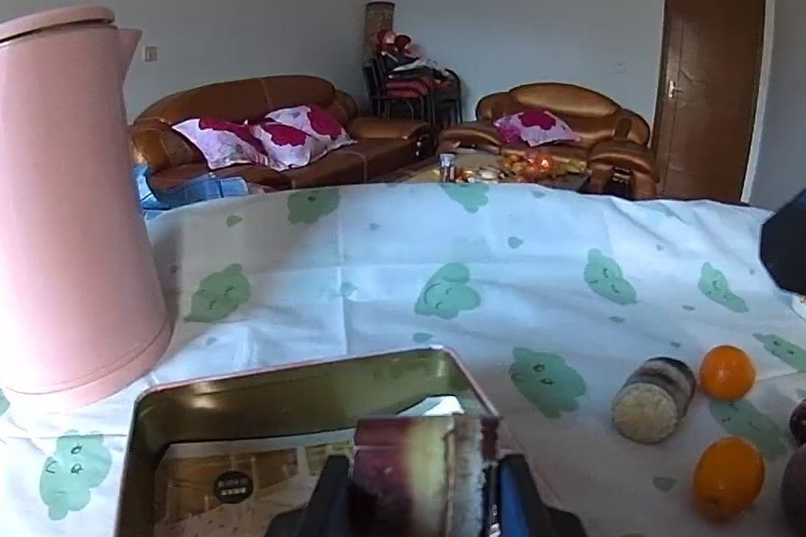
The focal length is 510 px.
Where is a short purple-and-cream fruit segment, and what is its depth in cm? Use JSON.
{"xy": [424, 480], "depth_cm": 10.9}
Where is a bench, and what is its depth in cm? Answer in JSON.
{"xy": [357, 288], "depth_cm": 38.5}
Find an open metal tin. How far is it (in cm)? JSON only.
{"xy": [307, 388], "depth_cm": 23.6}
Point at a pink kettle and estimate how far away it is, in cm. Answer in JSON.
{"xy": [41, 205], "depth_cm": 20.9}
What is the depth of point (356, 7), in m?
3.77
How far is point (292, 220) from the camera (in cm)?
40.1
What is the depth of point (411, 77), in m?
3.73
